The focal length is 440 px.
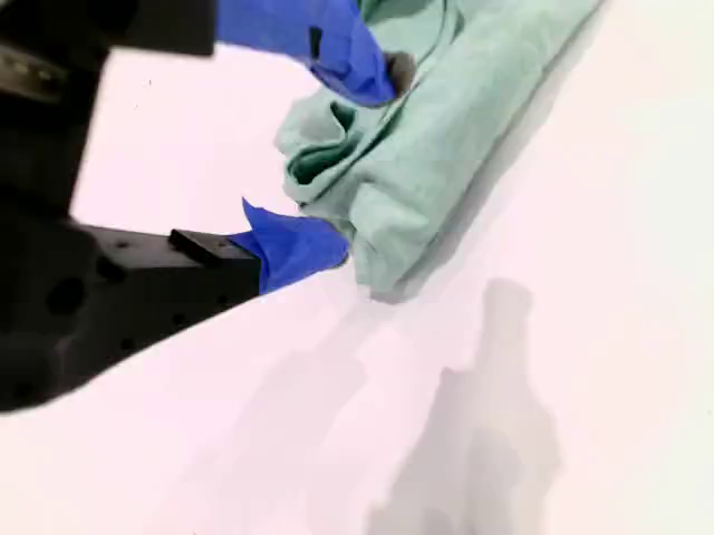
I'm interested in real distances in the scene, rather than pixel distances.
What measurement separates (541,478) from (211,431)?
16.1cm

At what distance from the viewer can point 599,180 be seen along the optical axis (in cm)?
13.7

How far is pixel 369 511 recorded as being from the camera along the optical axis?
148 mm

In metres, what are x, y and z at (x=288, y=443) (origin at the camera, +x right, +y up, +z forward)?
(-0.030, -0.071, 0.183)

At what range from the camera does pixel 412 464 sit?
0.474ft

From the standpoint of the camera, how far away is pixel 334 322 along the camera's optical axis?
0.191m

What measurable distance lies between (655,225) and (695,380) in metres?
0.043

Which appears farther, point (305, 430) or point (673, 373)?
point (305, 430)

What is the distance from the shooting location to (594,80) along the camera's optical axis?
15.1 cm

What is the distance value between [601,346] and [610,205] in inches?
1.71

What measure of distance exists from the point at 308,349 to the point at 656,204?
139 mm

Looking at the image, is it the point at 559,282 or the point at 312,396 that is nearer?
the point at 559,282

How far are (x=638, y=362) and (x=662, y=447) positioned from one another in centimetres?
2.0

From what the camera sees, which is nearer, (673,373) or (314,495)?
(673,373)

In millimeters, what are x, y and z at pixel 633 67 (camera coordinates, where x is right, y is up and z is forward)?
(90, 68, 143)

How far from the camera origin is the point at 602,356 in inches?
4.67

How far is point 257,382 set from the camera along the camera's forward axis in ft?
0.687

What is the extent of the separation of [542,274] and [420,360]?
2.01 inches

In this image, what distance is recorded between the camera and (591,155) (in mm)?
142

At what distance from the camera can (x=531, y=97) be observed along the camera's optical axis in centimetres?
16.5

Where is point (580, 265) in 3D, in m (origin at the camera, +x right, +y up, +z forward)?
(0.066, 0.002, 0.132)
